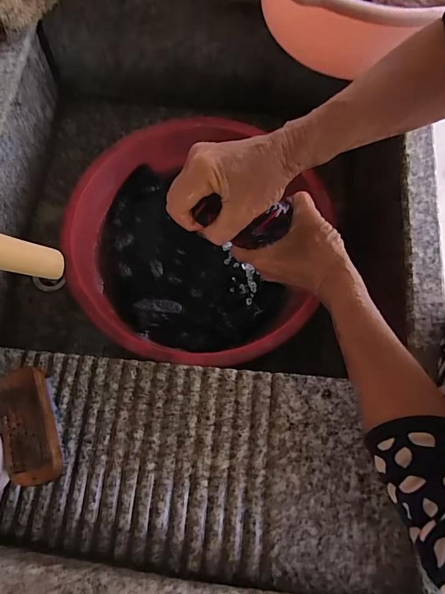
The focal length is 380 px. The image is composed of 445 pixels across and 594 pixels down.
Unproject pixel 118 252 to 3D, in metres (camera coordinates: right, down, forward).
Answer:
(-0.166, -0.066, 0.589)

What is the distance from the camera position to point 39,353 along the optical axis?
46.6 centimetres

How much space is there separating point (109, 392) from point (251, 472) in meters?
0.187

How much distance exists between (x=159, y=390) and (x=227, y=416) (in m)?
0.085

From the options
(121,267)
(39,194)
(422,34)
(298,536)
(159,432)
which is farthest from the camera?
(39,194)

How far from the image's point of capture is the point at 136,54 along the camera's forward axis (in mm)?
663

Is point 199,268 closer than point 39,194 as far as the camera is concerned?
Yes

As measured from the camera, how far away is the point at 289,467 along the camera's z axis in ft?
1.312

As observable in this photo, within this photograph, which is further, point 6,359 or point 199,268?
point 199,268

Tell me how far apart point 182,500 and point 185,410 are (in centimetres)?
9.5

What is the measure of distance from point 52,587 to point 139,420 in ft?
0.569

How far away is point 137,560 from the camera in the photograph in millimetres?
375

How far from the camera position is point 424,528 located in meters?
0.220

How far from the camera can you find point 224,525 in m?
0.384

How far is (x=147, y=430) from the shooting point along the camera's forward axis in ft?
1.389

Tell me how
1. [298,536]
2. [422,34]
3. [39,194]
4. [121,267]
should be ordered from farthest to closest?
[39,194], [121,267], [298,536], [422,34]

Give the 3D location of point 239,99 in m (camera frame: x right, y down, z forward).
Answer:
(0.024, -0.358, 0.737)

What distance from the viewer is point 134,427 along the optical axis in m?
0.425

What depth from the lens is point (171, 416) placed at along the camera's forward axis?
0.429 meters

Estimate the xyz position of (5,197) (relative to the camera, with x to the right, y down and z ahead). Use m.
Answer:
(-0.337, -0.150, 0.572)

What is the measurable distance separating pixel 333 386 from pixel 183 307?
24.6 centimetres

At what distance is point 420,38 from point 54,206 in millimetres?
570

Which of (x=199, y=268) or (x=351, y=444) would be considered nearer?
(x=351, y=444)
